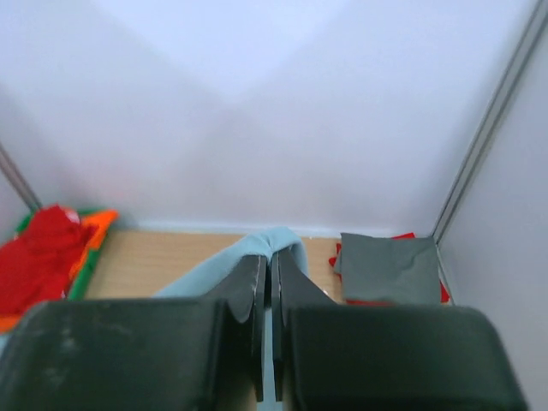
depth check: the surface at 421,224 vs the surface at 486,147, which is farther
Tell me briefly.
Farther: the surface at 421,224
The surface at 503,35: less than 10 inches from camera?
no
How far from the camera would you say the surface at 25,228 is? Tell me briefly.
About 38.0 inches from the camera.
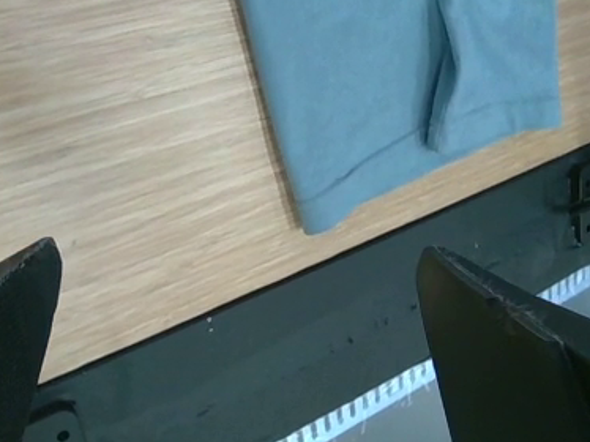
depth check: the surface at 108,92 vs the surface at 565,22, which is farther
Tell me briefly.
Farther: the surface at 565,22
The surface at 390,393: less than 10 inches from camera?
no
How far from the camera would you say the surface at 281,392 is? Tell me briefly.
About 15.9 inches from the camera.
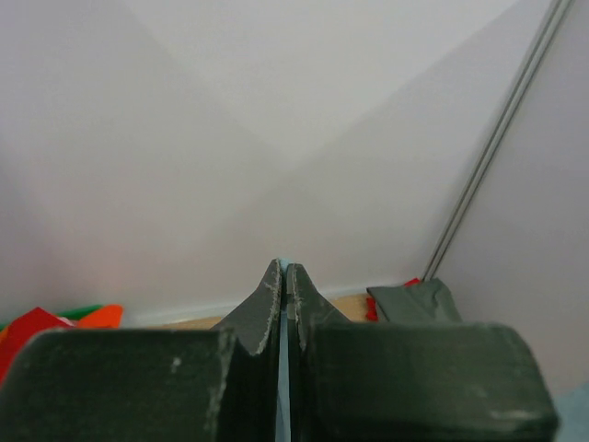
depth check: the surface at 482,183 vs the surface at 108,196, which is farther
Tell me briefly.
Farther: the surface at 482,183
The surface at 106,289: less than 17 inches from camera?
no
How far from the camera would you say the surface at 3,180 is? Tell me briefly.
About 24.0 inches from the camera.
